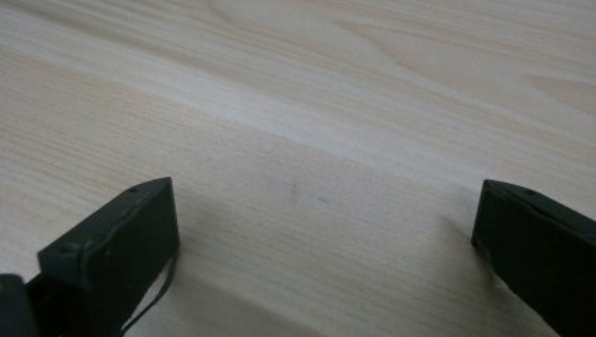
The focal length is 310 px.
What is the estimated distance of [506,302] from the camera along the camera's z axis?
0.091 metres

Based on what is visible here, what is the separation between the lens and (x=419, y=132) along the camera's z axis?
118mm

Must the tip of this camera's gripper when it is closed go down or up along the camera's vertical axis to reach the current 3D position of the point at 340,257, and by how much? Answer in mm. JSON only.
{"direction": "down", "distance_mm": 22}

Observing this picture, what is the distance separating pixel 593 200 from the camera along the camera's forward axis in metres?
0.106

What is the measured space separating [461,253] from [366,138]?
5.1 cm

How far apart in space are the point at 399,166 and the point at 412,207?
0.052 feet

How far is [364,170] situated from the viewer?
11.1 centimetres

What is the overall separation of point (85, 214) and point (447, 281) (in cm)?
12.0

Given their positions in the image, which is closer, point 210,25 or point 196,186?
point 196,186

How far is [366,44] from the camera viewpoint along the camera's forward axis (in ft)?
0.459

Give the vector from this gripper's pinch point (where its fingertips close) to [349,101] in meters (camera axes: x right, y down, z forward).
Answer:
(0.012, -0.034, 0.013)

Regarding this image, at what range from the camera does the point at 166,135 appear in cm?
11.7

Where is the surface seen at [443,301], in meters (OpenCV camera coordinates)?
(0.044, 0.040, 0.092)

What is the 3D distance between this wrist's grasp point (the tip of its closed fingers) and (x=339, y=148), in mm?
16

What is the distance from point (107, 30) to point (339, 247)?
0.476 ft

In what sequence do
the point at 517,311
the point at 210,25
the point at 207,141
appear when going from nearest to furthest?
1. the point at 517,311
2. the point at 207,141
3. the point at 210,25

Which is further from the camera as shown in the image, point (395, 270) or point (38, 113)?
point (38, 113)

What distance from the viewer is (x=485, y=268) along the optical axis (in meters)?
0.096

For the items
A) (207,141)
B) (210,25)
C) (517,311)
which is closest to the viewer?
(517,311)

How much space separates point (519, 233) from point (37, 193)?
148 millimetres

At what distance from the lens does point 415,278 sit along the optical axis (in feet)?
0.310

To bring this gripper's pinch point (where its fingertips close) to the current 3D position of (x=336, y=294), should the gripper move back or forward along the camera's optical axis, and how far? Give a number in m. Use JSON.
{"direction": "back", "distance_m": 0.020}

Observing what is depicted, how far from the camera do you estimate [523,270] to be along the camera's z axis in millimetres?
71

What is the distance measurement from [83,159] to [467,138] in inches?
5.71

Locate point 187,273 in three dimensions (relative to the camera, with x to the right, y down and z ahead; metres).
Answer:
(-0.034, 0.033, 0.095)

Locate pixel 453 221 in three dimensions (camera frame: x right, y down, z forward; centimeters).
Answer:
(5.3, 1.8, 10.3)
